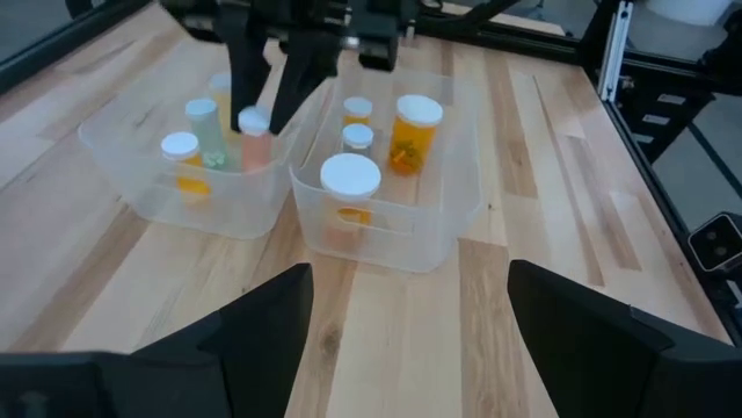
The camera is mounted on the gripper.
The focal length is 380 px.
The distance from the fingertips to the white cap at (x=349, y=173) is 7.1 inches.
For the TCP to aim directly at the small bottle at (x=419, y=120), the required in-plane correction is 1.2 inches right and 0.7 inches up.
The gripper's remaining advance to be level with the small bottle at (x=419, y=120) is 10.2 inches.
